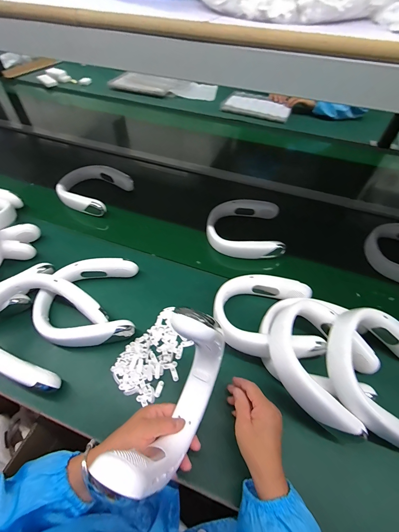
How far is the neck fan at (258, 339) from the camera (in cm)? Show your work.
Edges: (214, 296), (311, 295)
Actual size ~ 20.1 cm
Size in pixels = sqrt((311 - 214)**2 + (296 - 295)**2) = 97 px
Focal length ~ 250 px
Distance from the camera = focal length * actual size / size in pixels = 250 * 20.1 / 97 = 51.8 cm
